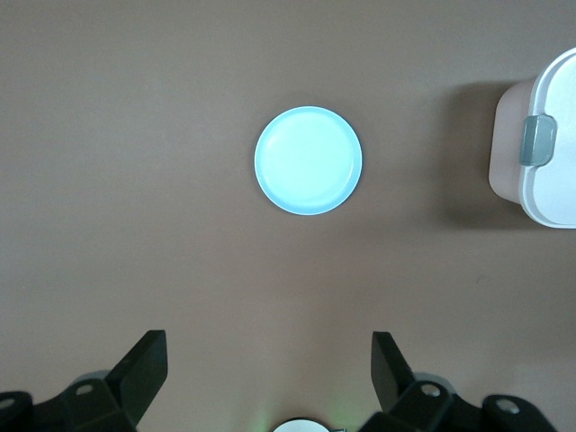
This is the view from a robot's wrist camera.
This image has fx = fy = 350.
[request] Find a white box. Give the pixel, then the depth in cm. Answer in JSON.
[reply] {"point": [553, 193], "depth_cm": 47}
